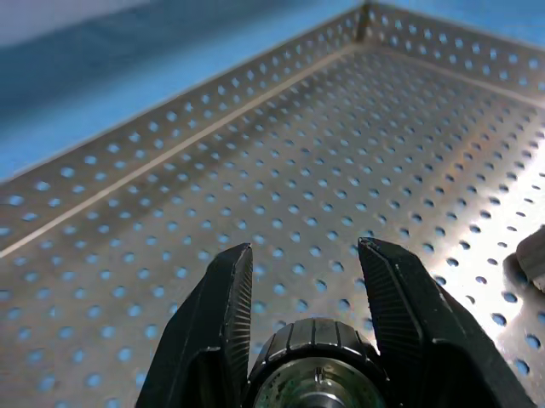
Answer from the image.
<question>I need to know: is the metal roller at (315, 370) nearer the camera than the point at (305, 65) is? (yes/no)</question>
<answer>yes</answer>
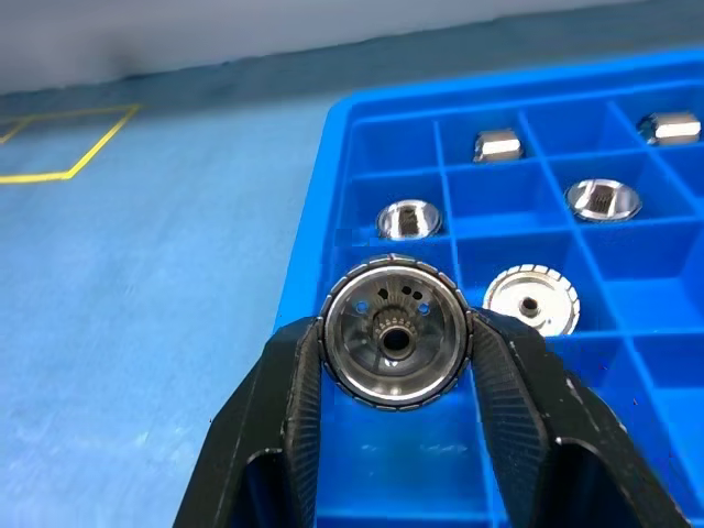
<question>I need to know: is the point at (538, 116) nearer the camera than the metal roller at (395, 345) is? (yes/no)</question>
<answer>no</answer>
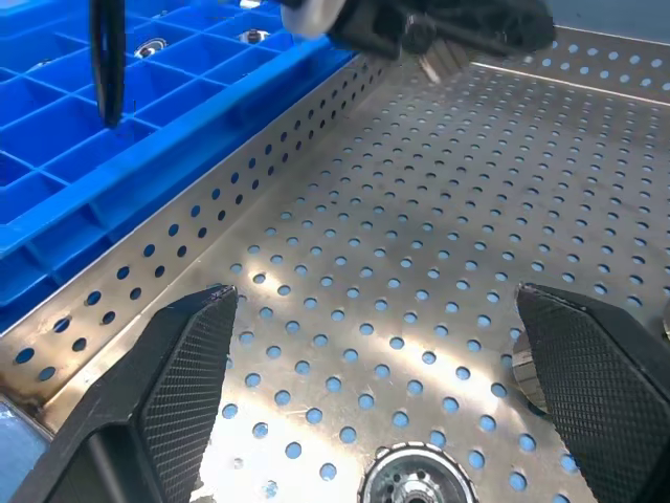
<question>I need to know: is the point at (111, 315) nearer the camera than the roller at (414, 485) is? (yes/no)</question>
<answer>no</answer>
